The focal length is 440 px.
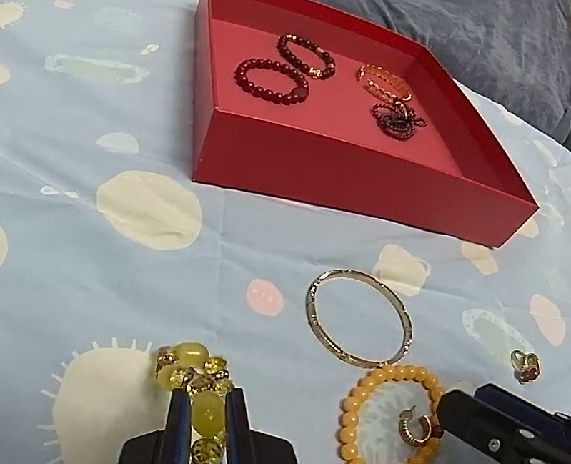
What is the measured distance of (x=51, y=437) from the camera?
0.418 feet

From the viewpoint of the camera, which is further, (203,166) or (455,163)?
(455,163)

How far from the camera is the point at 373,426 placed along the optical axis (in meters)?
0.185

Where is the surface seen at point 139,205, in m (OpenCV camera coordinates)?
(-0.072, -0.014, 0.210)

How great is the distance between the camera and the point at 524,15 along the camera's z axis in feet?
3.712

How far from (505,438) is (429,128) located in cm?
31.8

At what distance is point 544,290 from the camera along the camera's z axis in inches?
12.68

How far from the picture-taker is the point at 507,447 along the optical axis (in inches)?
5.37

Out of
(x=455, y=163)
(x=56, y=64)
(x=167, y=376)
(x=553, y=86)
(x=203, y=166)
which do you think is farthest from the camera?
(x=553, y=86)

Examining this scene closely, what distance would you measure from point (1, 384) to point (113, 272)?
69 mm

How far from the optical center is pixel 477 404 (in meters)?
0.167

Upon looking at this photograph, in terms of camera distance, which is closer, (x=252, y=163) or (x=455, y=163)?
(x=252, y=163)

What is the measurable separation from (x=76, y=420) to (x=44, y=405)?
13 millimetres

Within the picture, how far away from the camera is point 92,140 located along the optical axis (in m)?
0.226

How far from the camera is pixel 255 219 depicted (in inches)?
9.18

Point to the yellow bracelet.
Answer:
(196,377)

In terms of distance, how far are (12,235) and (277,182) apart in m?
0.140

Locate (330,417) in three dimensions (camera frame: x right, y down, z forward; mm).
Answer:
(22, 79, 179)
